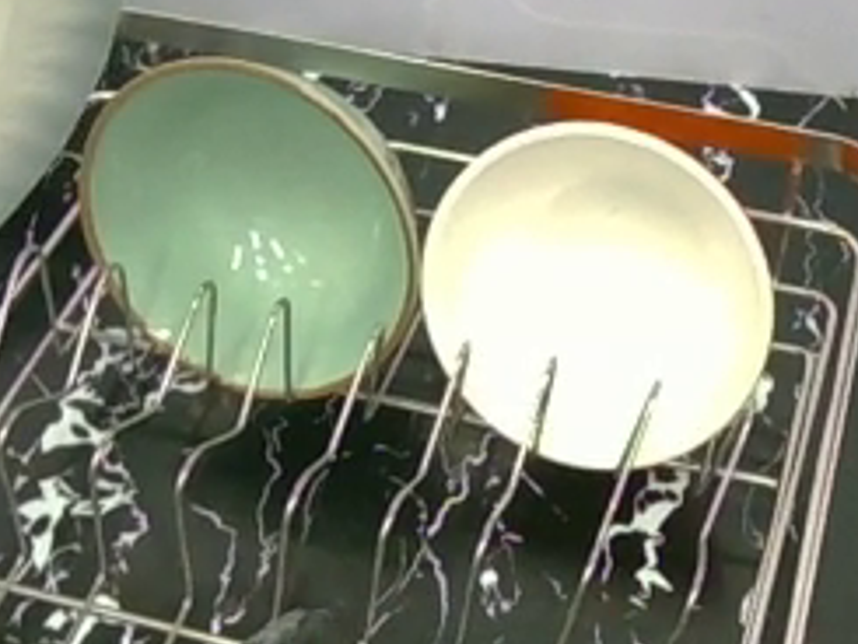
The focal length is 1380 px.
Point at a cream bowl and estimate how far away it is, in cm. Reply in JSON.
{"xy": [590, 253], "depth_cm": 45.8}
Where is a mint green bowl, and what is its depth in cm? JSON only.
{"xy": [232, 173], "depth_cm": 47.0}
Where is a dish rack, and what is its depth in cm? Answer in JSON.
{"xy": [85, 516], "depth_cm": 49.4}
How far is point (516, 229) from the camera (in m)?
0.455
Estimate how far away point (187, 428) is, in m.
0.518
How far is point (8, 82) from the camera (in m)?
0.360
